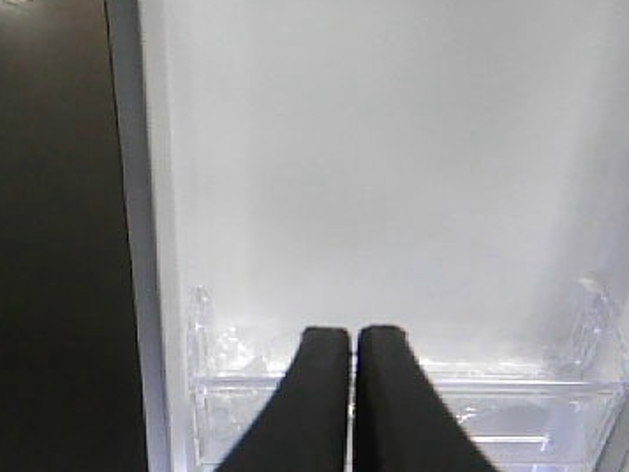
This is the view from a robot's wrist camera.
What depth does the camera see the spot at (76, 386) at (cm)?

The spot at (76, 386) sits about 147.8 cm away.

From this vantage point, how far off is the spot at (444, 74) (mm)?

Around 477 mm.

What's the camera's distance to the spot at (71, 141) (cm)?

Maybe 202.1 cm.

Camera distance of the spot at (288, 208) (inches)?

It's roughly 20.8 in from the lens.

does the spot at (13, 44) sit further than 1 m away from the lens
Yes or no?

Yes

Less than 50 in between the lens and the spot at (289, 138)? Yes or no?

Yes

